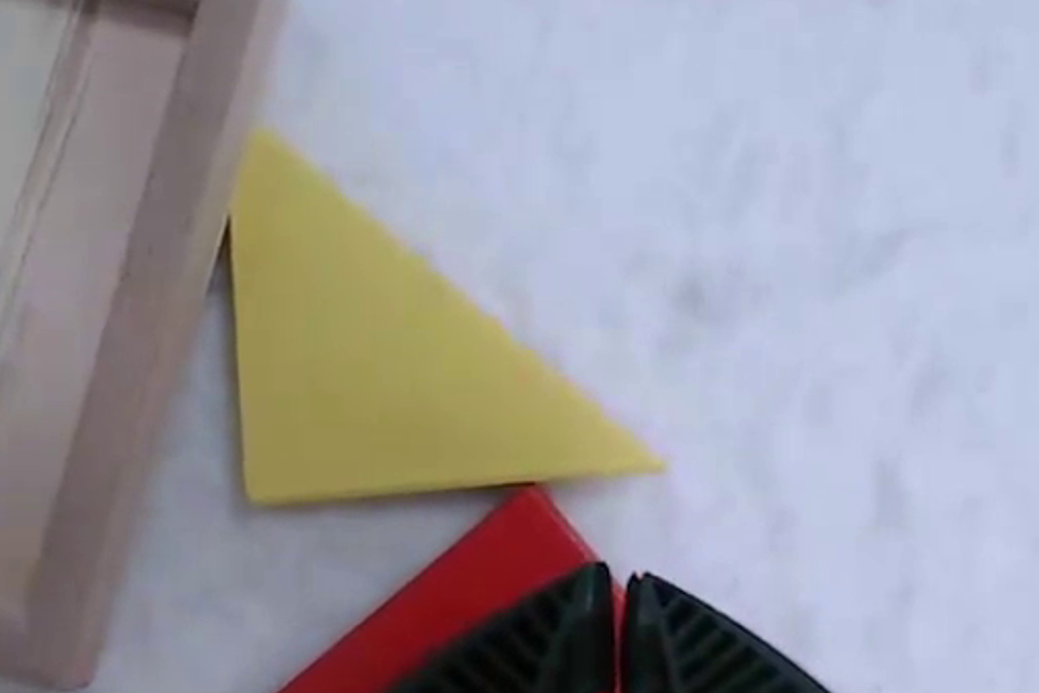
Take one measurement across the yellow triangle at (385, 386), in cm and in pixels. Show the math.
True size ~ 4.4 cm
Edges: (289, 500), (462, 296)
Size in the image = sqrt((462 - 289)**2 + (500 - 296)**2) = 267 px
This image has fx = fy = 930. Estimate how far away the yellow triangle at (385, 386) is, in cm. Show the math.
Distance = focal length * true size / size in the image = 930 * 4.4 / 267 = 15.3 cm
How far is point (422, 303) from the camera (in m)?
0.155
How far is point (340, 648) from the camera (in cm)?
15.3
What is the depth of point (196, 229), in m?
0.152
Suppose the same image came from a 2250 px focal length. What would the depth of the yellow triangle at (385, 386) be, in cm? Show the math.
Distance = focal length * true size / size in the image = 2250 * 4.4 / 267 = 37.1 cm
